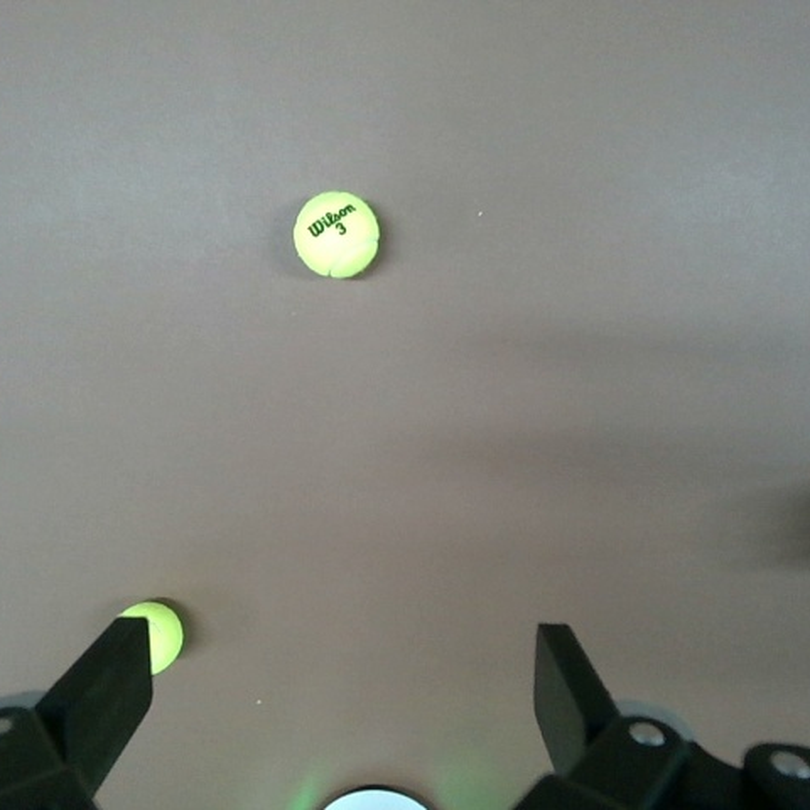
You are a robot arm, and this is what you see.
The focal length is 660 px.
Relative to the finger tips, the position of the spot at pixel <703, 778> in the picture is lower.
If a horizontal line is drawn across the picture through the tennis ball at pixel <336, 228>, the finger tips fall below it.
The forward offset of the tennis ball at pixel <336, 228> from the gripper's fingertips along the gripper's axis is 35.8 cm.
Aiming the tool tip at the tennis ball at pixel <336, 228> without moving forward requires 2.8 cm left and 17.4 cm up.
